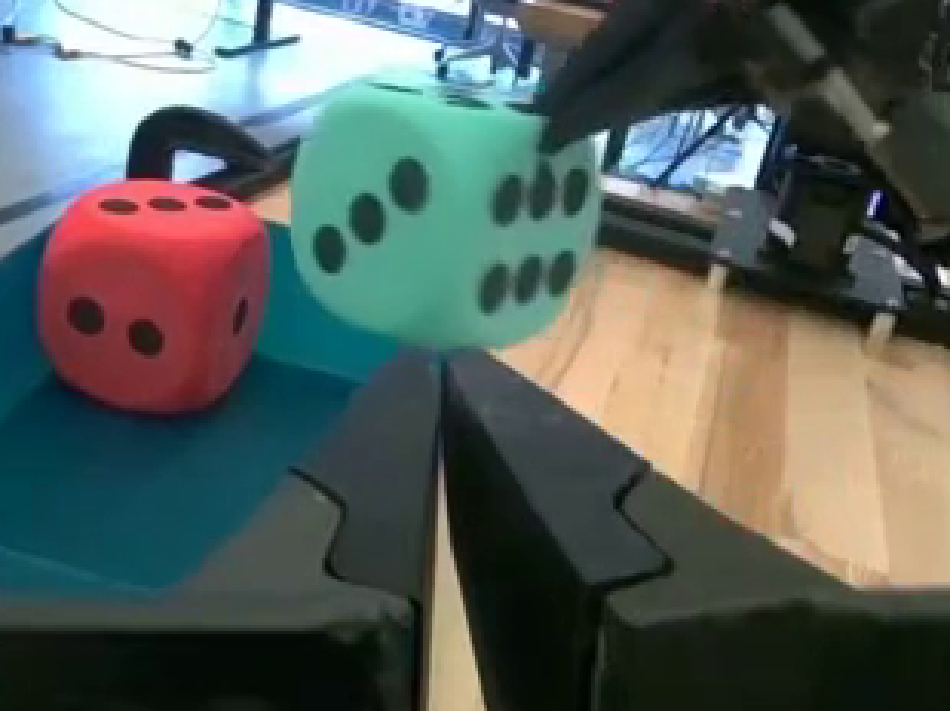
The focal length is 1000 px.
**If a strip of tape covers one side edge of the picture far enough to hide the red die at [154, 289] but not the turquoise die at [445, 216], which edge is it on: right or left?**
left

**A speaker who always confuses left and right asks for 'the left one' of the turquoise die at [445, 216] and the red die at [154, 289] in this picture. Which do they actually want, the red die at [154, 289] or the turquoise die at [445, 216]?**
the turquoise die

